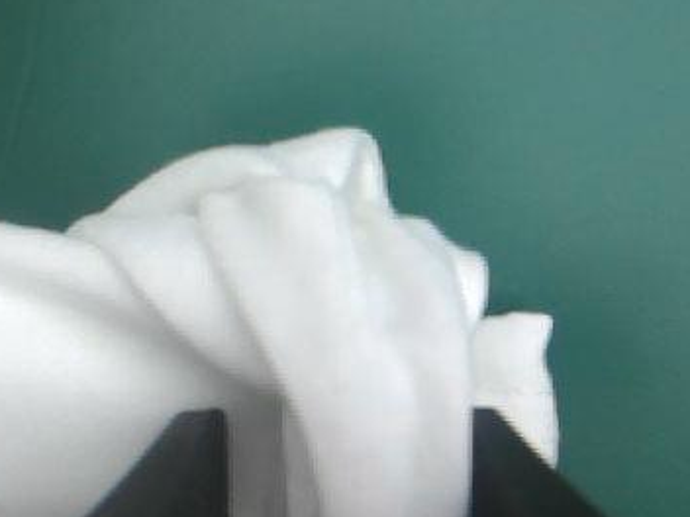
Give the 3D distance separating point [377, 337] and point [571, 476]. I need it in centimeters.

about 8.1 centimeters

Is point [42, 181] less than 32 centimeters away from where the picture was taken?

yes

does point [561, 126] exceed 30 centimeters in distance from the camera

no

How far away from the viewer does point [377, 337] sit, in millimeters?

about 105 millimeters

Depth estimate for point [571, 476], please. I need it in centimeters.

about 17.2 centimeters

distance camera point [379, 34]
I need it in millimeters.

about 160 millimeters

